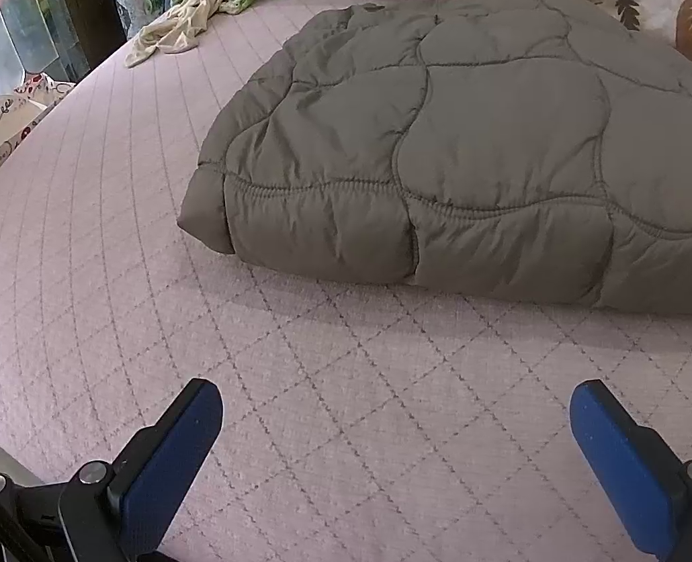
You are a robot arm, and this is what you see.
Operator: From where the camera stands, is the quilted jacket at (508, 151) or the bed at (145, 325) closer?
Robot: The quilted jacket.
